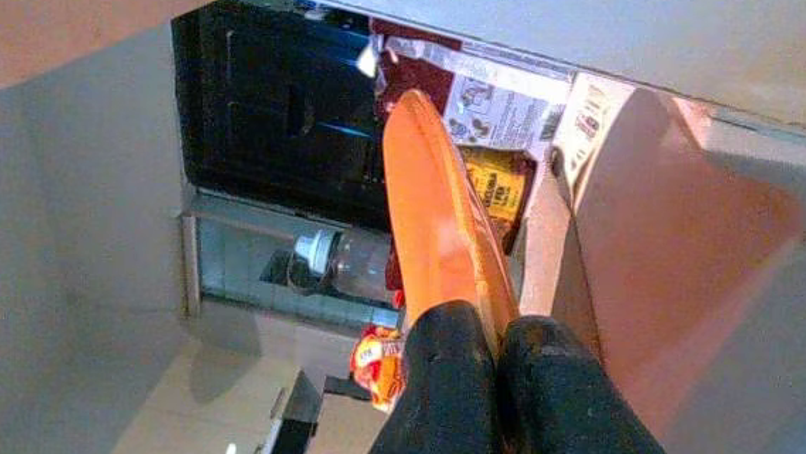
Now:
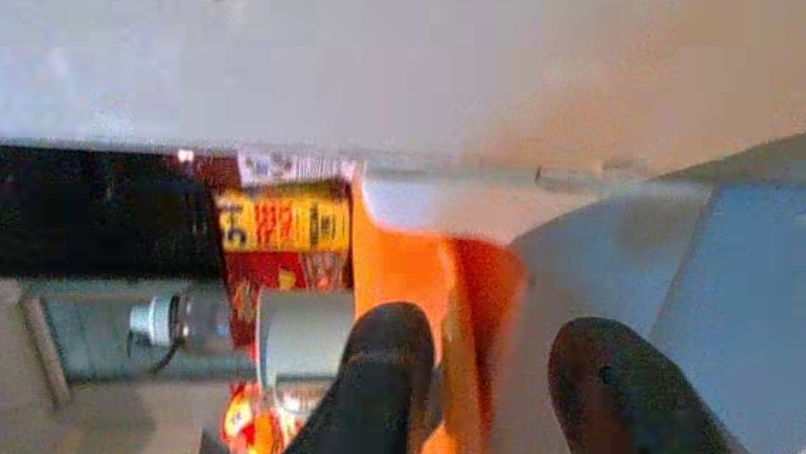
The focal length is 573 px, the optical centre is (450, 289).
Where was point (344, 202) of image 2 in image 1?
[522, 175]
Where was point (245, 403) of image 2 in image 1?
[377, 342]
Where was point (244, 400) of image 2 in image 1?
[375, 340]
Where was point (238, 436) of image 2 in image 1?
[366, 368]
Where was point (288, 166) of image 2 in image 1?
[484, 133]
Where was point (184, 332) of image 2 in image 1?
[339, 267]
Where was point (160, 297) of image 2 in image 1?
[325, 230]
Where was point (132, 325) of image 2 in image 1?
[297, 249]
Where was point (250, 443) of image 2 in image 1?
[373, 378]
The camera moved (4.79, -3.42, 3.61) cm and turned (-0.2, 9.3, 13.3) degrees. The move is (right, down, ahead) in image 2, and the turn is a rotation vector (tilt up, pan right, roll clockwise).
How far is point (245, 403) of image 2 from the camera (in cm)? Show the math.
Same point in image 1: (377, 342)
Lens distortion: small
With the camera's turn undone = (377, 342) rotated by (0.2, -9.3, -13.3) degrees = (295, 369)
Shift in x = 295 - 245 = 50 px
Pixels from centre = 295 - 450 = -155 px
Depth = (focal length * move right - pixels from centre * move ahead) / shift = (573 * 4.79 - (-155) * 3.61) / 50 = (2744.67 - (-559.55)) / 50 = 3304.22 / 50 = 66.1 cm
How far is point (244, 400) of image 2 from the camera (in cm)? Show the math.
Same point in image 1: (375, 340)
Lens distortion: small
With the camera's turn undone = (375, 340) rotated by (0.2, -9.3, -13.3) degrees = (293, 367)
Shift in x = 293 - 244 = 49 px
Pixels from centre = 293 - 450 = -157 px
Depth = (focal length * move right - pixels from centre * move ahead) / shift = (573 * 4.79 - (-157) * 3.61) / 49 = (2744.67 - (-566.77)) / 49 = 3311.44 / 49 = 67.6 cm
